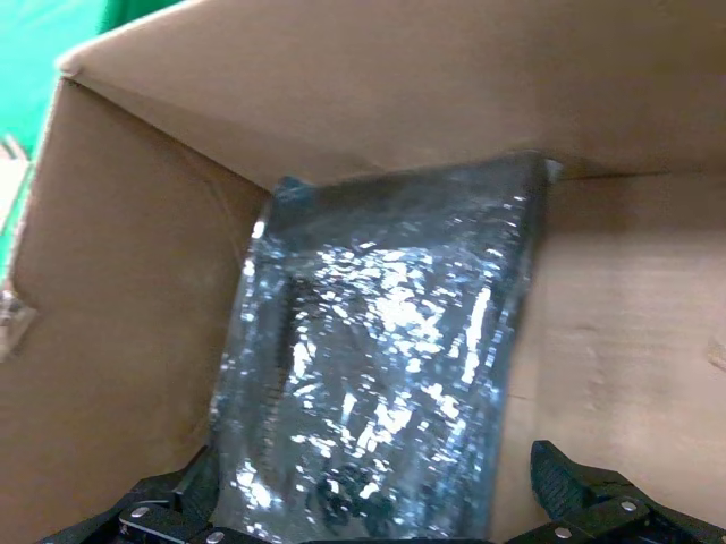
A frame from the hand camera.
Give me the range from the camera to the bagged card at (386, 375). (Unit: inches) Answer in JSON.
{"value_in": 8.4}
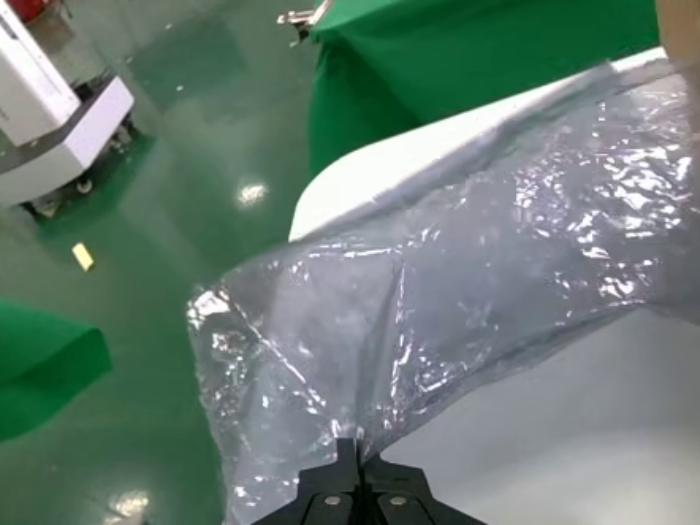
Give me the range from the camera to point (417, 73). (Unit: inches) Answer in JSON.
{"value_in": 27.6}
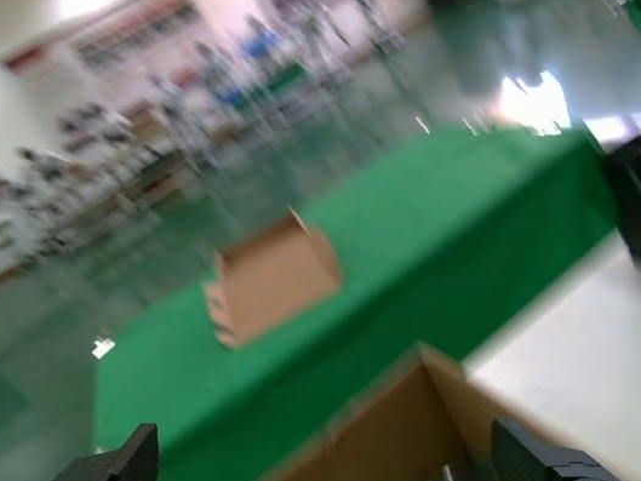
Give me the range from the camera to the tan cardboard tray at (273, 278). (Unit: inches) Answer in JSON.
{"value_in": 42.8}
